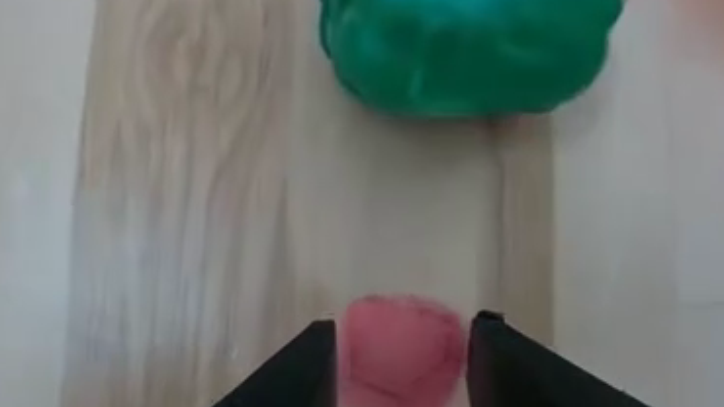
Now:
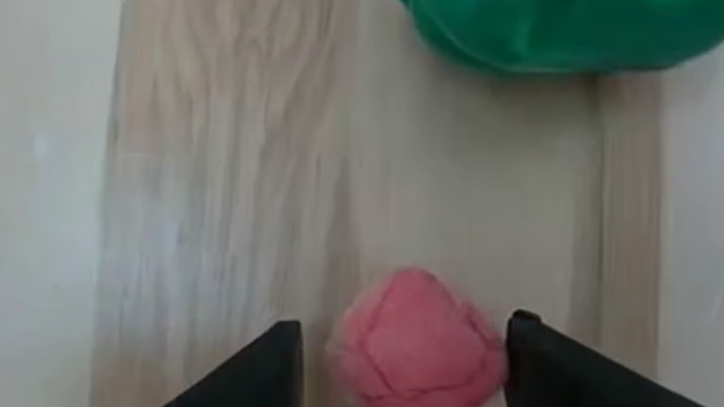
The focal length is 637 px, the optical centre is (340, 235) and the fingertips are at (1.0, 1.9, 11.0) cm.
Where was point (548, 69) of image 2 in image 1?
[445, 114]
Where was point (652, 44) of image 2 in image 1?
[524, 94]
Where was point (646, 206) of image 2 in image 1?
[540, 225]
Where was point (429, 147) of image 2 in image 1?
[354, 179]
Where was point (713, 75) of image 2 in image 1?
[592, 113]
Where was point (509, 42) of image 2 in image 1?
[406, 94]
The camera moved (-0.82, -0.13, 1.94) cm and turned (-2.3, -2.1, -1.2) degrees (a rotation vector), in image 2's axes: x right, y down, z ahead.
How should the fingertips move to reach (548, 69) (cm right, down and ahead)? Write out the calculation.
Match in image 1: (445, 114)
Lens distortion: small
Corrected for the turn = (445, 114) rotated by (2.3, 2.1, 1.2) degrees = (473, 89)
Shift in x = 473 − 548 = -75 px
Pixels from centre = 473 − 340 = 133 px
Depth = (focal length × move right − pixels from centre × move ahead) ÷ shift = (637 × (-0.82) − 133 × 1.94) ÷ (-75) = (-522.34 − 258.02) ÷ (-75) = -780.36 ÷ (-75) = 10.4 cm
Right of the camera = (x − centre x) × depth ÷ focal length = (548 − 340) × 10.4 ÷ 637 = 3.4 cm
Down from the camera = (y − centre y) × depth ÷ focal length = (69 − 235) × 10.4 ÷ 637 = -2.7 cm
Offset = (right, down, depth) − fingertips = (3.4, -2.7, 10.4) − (1.0, 1.9, 11.0) = (2.4, -4.6, -0.6) cm
Between the fingers? no
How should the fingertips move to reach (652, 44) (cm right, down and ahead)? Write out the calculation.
Match in image 1: (524, 94)
Lens distortion: small
Corrected for the turn = (524, 94) rotated by (2.3, 2.1, 1.2) degrees = (555, 69)
Shift in x = 555 − 652 = -97 px
Pixels from centre = 555 − 340 = 215 px
Depth = (focal length × move right − pixels from centre × move ahead) ÷ shift = (637 × (-0.82) − 215 × 1.94) ÷ (-97) = (-522.34 − 417.1) ÷ (-97) = -939.44 ÷ (-97) = 9.7 cm
Right of the camera = (x − centre x) × depth ÷ focal length = (652 − 340) × 9.7 ÷ 637 = 4.8 cm
Down from the camera = (y − centre y) × depth ÷ focal length = (44 − 235) × 9.7 ÷ 637 = -2.9 cm
Offset = (right, down, depth) − fingertips = (4.8, -2.9, 9.7) − (1.0, 1.9, 11.0) = (3.8, -4.8, -1.3) cm
Between the fingers? no
